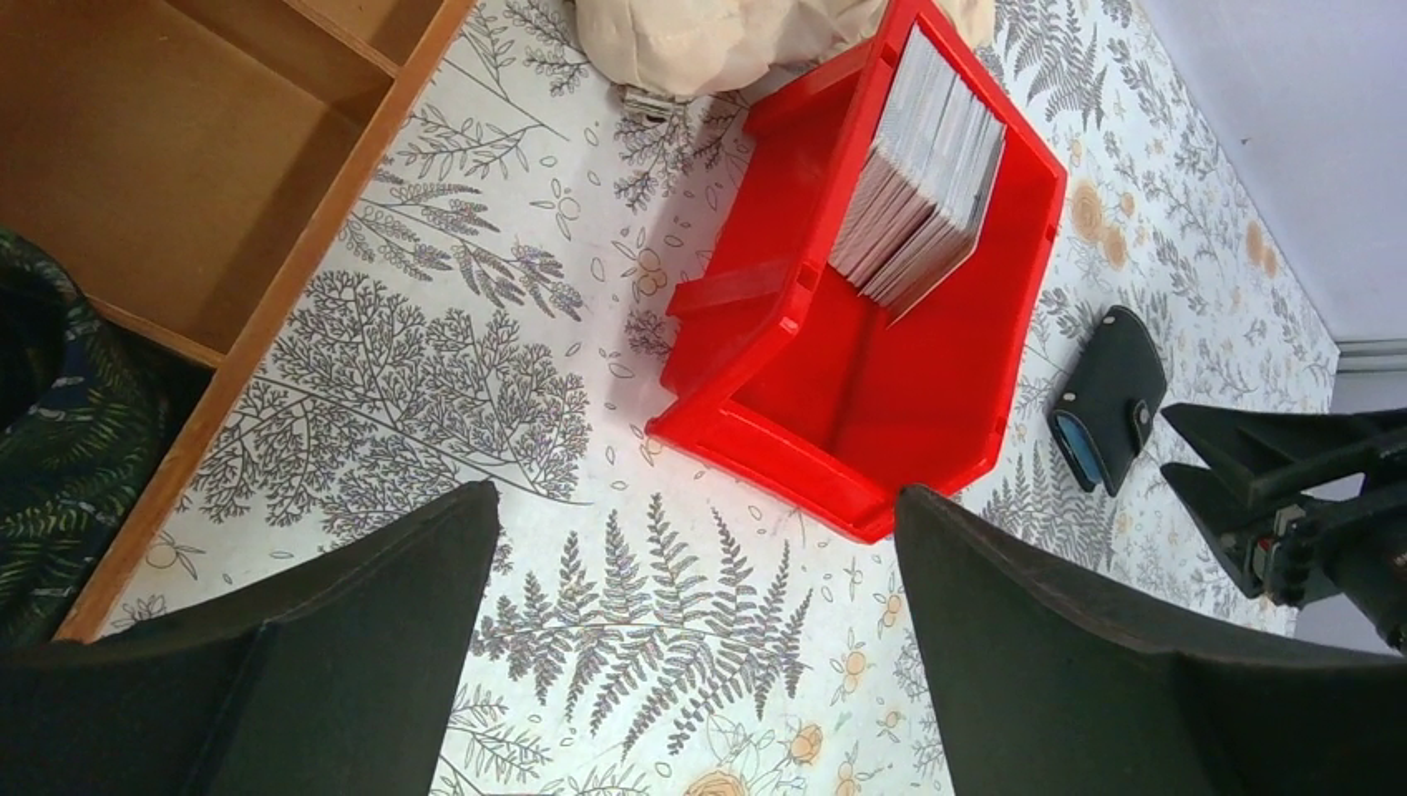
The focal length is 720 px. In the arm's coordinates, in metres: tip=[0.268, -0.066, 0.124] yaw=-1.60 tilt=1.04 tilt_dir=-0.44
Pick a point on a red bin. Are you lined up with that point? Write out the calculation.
Red bin: at (837, 405)
Where the gripper would land, going straight down: (507, 470)
Error right in the image ≈ 0.155 m
Error up in the image ≈ 0.027 m
Image right, in the arm's axes = (cos(yaw), sin(yaw)) = (cos(-1.60), sin(-1.60)) = (-0.029, -1.000)
Image up, in the arm's axes = (-sin(yaw), cos(yaw)) = (1.000, -0.029)
Move = error right × image right + error up × image up = 0.155 × (-0.029, -1.000) + 0.027 × (1.000, -0.029) = (0.023, -0.156) m
New position = tip + move = (0.268, -0.066) + (0.023, -0.156) = (0.291, -0.222) m
Length of the move = √(0.023² + (-0.156)²) = 0.158 m
Lined up (within 0.02 m)? 0.158 ≥ 0.02, so no
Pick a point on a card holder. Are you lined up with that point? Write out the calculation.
Card holder: at (1115, 385)
Where the gripper would land, going straight down: (507, 470)
Error right in the image ≈ 0.384 m
Error up in the image ≈ 0.045 m
Image right, in the arm's axes = (cos(yaw), sin(yaw)) = (cos(-1.60), sin(-1.60)) = (-0.029, -1.000)
Image up, in the arm's axes = (-sin(yaw), cos(yaw)) = (1.000, -0.029)
Move = error right × image right + error up × image up = 0.384 × (-0.029, -1.000) + 0.045 × (1.000, -0.029) = (0.034, -0.385) m
New position = tip + move = (0.268, -0.066) + (0.034, -0.385) = (0.302, -0.451) m
Length of the move = √(0.034² + (-0.385)²) = 0.386 m
Lined up (within 0.02 m)? 0.386 ≥ 0.02, so no
